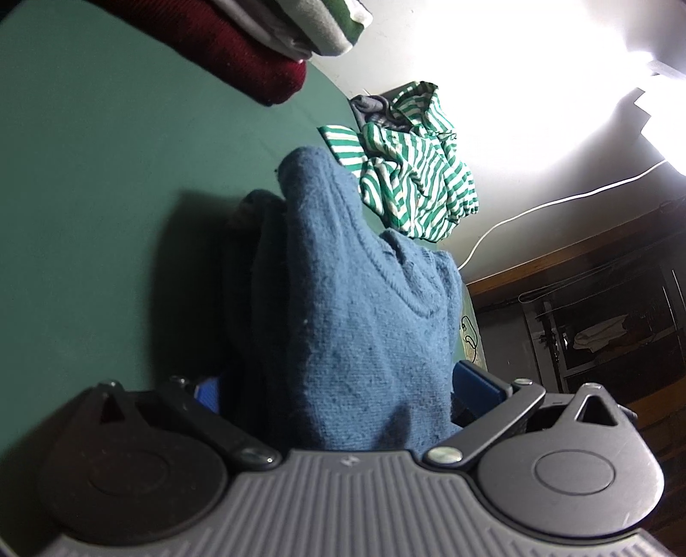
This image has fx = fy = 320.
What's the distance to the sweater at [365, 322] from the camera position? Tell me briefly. It's about 14 centimeters away.
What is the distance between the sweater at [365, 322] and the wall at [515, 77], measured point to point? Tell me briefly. ~62 centimeters
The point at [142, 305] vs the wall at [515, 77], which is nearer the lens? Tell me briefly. Closer: the point at [142, 305]
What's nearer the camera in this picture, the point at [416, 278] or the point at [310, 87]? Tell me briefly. The point at [416, 278] is closer.
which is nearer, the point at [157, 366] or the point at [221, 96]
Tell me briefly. Should be the point at [157, 366].
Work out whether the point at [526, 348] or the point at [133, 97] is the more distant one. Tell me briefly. I'd go with the point at [526, 348].
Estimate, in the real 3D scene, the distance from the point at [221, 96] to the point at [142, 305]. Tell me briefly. Roughly 18 centimeters.
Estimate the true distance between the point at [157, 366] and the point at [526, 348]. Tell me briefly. ~282 centimeters
